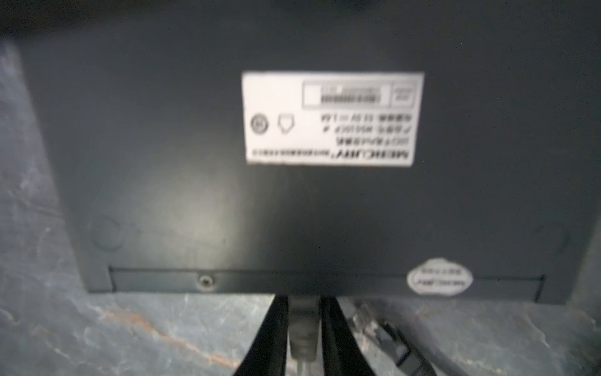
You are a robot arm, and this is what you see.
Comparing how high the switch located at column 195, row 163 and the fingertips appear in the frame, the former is higher.
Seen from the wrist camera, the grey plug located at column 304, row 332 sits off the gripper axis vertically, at 0.1 centimetres down.
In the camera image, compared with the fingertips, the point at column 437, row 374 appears lower.
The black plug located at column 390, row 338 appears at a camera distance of 9.6 centimetres.
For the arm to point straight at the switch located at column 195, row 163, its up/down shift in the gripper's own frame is 6.5 centimetres up.
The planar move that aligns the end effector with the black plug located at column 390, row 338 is 4.0 centimetres right and 1.6 centimetres down.
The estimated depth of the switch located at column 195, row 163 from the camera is 5.9 centimetres.
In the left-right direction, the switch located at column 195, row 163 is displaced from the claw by 2.9 centimetres left.
